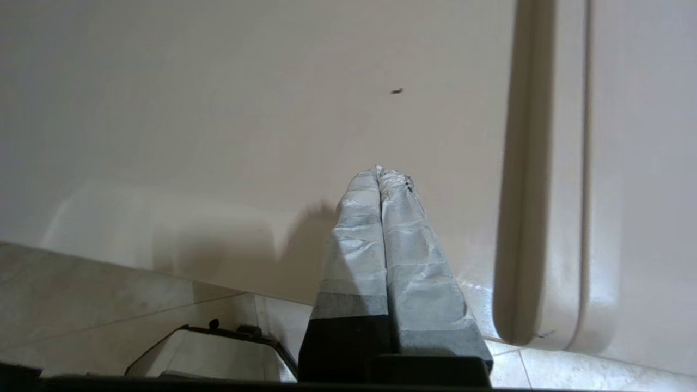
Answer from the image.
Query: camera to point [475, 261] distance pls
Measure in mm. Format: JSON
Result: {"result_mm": 176}
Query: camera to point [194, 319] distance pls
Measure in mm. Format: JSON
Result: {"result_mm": 884}
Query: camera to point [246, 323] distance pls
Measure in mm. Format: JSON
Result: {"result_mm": 859}
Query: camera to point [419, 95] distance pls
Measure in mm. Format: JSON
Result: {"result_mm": 200}
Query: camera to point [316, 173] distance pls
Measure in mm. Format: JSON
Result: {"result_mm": 192}
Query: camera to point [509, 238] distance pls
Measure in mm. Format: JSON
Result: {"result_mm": 177}
